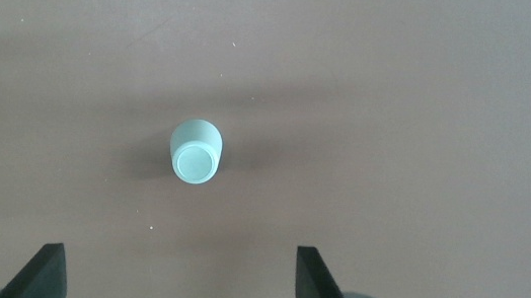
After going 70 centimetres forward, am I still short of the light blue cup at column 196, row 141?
No.
